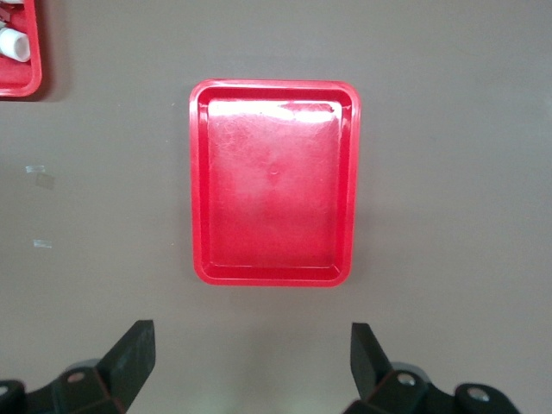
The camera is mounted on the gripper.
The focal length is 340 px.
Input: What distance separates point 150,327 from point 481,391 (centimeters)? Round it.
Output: 12 centimeters.
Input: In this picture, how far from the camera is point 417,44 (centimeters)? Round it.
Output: 52 centimeters.
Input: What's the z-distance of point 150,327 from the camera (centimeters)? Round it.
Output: 14 centimeters.
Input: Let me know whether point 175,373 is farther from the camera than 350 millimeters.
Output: Yes.
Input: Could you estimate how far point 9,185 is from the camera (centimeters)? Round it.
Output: 57 centimeters.
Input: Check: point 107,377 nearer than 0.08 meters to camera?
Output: No.
